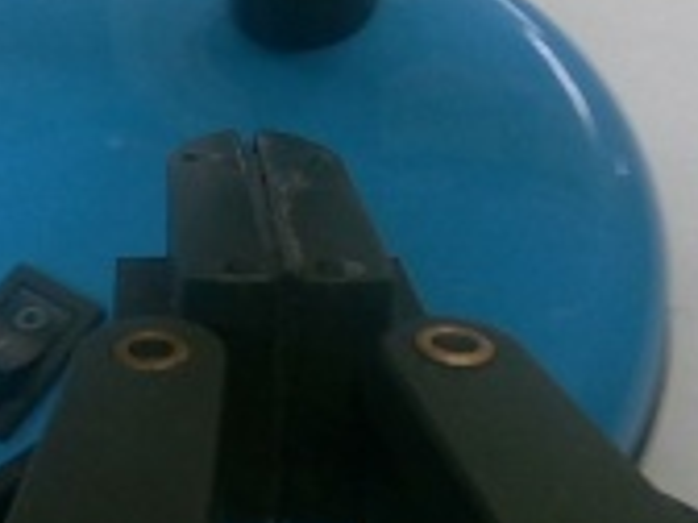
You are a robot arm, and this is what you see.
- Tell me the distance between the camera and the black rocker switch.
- 0.107 m
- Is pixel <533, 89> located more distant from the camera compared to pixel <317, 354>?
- yes
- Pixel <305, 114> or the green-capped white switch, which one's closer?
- green-capped white switch not visible
